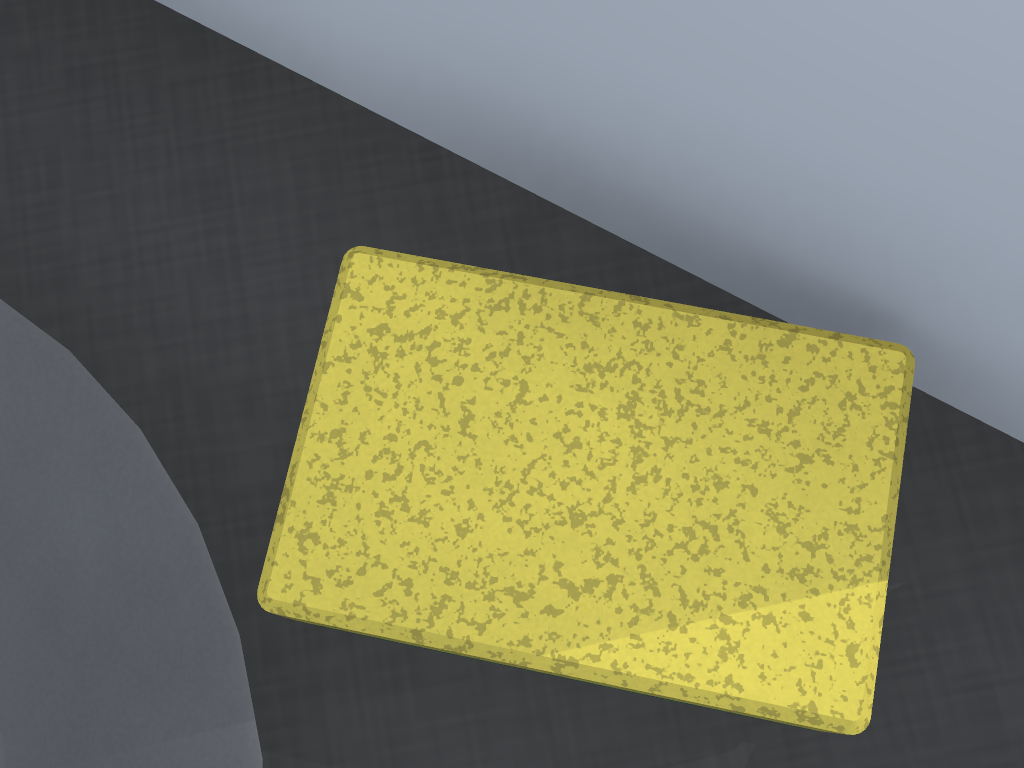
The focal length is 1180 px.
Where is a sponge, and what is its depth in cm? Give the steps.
Position in the image: (597, 488)
Opposite edges: (297, 434), (892, 543)
Apparent size = √((892 − 297)² + (543 − 434)²) = 605 px
Physical size ≈ 9.3 cm
Distance = focal length × physical size / apparent size = 1180 × 9.3 / 605 = 18.1 cm
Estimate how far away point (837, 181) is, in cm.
16.3
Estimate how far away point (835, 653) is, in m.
0.174
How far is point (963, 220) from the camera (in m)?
0.155
